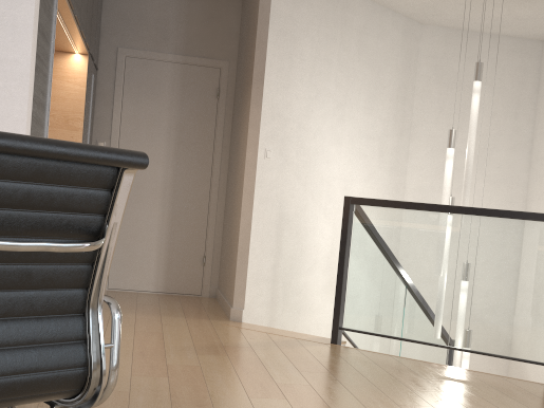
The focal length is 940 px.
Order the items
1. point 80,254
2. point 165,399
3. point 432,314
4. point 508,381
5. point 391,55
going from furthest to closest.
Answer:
point 391,55 > point 432,314 > point 508,381 > point 165,399 > point 80,254

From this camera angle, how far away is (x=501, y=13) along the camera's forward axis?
799 centimetres

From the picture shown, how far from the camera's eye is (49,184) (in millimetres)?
1917

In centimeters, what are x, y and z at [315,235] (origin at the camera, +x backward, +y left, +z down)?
(-768, -36, 26)

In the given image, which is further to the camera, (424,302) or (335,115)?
(335,115)

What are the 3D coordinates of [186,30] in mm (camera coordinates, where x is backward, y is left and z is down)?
(-8520, 747, -1529)

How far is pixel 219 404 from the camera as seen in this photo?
4.14 m

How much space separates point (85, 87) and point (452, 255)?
311 centimetres

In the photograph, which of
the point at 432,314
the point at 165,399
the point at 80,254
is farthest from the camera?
the point at 432,314

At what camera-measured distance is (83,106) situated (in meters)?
7.21

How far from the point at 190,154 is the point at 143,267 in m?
1.10

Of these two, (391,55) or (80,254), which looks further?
(391,55)

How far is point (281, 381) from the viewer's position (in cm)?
480

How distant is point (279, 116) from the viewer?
283 inches

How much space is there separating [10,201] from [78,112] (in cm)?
546

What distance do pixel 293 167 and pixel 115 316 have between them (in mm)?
5284

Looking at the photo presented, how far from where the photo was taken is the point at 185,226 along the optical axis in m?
8.53

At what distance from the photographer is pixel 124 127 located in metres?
8.45

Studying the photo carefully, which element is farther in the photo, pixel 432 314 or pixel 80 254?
pixel 432 314

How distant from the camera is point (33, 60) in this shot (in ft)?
13.0

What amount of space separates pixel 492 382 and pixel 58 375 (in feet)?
12.2

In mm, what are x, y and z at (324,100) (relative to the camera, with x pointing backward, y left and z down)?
(-7642, -431, -829)

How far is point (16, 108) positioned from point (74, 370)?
203cm
